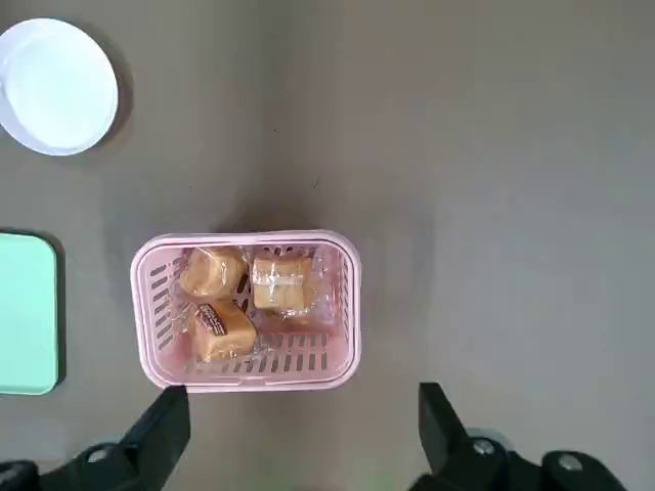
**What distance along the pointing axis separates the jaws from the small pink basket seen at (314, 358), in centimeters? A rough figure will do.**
39 cm

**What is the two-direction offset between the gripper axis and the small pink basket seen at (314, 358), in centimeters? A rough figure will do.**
left by 1 cm and down by 15 cm

